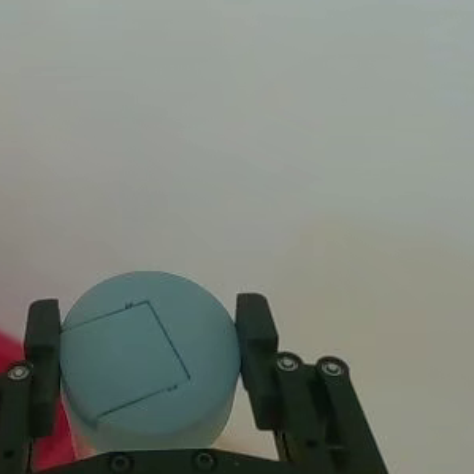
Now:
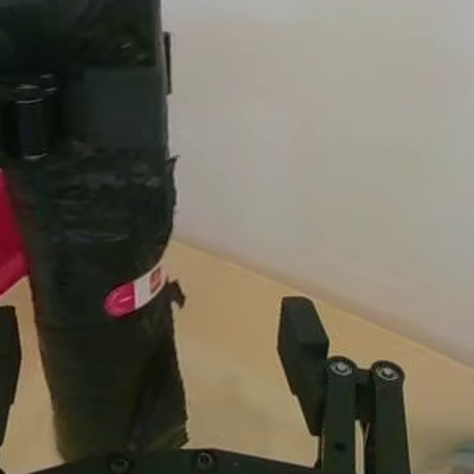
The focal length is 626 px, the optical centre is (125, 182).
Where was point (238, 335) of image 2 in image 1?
out of view
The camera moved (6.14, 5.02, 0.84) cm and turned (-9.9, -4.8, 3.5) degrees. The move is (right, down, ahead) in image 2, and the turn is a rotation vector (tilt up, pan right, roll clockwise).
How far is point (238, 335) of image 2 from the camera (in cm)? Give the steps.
Same point in image 1: out of view, so can't triangulate
Estimated depth: about 38.1 cm
